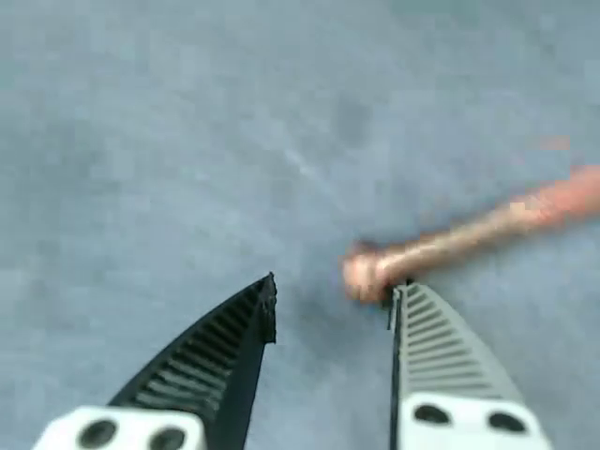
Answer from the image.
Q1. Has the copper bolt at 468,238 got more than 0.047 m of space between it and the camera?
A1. Yep.

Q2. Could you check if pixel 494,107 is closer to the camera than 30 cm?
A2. Yep.

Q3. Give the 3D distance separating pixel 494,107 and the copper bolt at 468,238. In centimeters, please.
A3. Roughly 3.4 cm.

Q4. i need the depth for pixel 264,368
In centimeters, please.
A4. Roughly 14.1 cm.

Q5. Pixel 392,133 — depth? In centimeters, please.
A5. Roughly 11.3 cm.

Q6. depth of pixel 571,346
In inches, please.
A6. Roughly 4.6 in.

